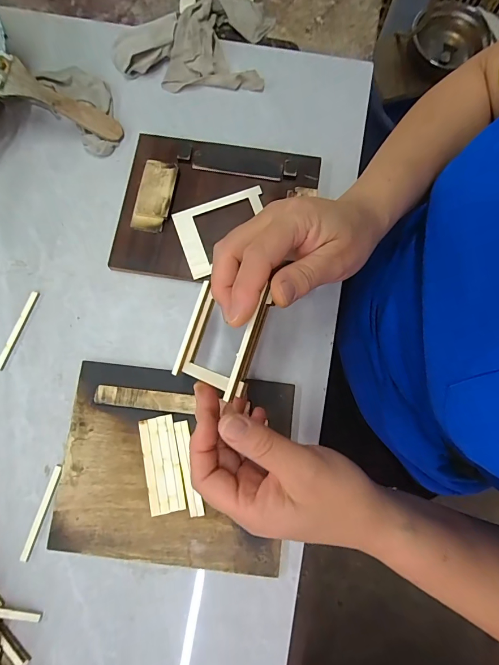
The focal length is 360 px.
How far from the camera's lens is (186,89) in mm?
384

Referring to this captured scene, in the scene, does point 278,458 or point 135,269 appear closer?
point 278,458

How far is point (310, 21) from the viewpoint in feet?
1.37

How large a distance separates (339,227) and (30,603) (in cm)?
38.6

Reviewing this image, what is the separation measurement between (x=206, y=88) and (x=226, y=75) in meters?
0.03

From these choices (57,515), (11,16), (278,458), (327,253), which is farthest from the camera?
(11,16)

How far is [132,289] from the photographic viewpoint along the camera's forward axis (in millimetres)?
346

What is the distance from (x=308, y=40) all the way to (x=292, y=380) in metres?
0.40

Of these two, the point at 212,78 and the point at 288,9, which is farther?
the point at 288,9

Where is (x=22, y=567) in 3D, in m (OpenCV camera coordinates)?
(-0.192, 0.199, 0.301)

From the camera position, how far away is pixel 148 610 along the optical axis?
0.30 metres

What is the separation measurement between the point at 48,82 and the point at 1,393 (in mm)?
322

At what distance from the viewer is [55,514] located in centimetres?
30.5

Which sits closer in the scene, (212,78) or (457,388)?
(457,388)

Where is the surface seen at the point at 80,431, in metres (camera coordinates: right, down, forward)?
(-0.151, 0.088, 0.318)

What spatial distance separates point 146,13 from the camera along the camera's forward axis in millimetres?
427

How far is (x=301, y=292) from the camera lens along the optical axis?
0.23 metres

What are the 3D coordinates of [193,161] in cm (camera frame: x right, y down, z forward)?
(-5.6, -17.3, 35.8)

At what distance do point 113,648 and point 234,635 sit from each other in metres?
0.10

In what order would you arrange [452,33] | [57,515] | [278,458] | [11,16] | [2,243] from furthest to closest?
[452,33], [11,16], [2,243], [57,515], [278,458]

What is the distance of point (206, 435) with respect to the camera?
8.88 inches

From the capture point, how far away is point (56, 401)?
0.33m

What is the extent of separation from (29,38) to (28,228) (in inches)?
9.04
